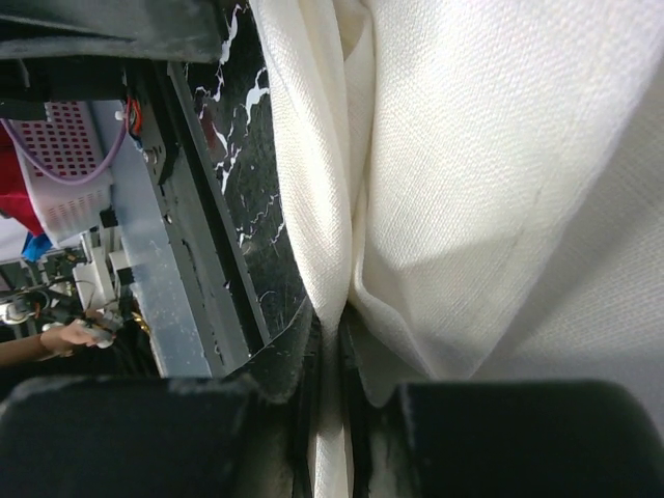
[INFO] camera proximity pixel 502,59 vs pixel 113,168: pixel 502,59
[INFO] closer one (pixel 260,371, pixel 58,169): pixel 260,371
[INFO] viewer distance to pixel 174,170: 31.7 cm
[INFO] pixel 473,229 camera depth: 9.1 cm
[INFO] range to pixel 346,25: 10.7 cm
